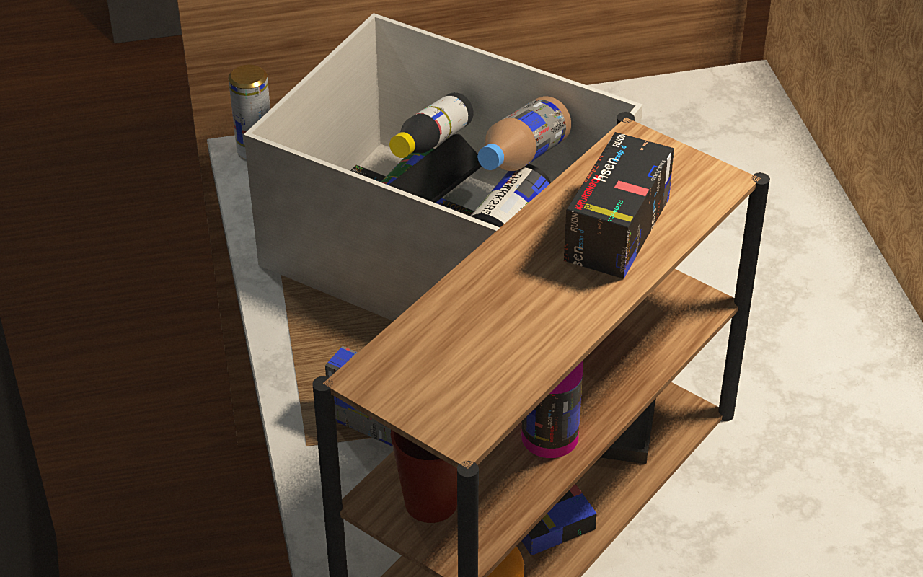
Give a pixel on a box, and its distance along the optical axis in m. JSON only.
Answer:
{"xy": [618, 205], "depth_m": 1.744}

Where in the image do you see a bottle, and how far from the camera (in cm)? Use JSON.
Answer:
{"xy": [433, 125], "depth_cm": 226.2}

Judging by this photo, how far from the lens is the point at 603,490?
6.701 ft

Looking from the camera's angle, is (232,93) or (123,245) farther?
(123,245)

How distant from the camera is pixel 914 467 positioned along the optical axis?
2.078 meters

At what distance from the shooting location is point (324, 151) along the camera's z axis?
2371mm

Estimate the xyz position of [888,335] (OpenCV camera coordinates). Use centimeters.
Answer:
(53.9, 6.0, 223.6)

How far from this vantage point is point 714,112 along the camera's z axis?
2.570 metres

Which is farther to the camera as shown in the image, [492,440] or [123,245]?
[123,245]

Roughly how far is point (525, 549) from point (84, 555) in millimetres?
1270

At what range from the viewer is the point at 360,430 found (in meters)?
2.116

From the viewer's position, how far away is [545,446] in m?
1.827

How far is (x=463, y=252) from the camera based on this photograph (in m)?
2.105

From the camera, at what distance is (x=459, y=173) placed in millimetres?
2284

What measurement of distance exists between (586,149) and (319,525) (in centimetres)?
63.0

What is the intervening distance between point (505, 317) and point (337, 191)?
1.610 ft

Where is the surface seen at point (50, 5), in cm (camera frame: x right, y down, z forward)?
(-97.8, -67.4, 420.9)

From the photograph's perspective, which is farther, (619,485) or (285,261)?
(285,261)

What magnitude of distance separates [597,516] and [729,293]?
422 millimetres
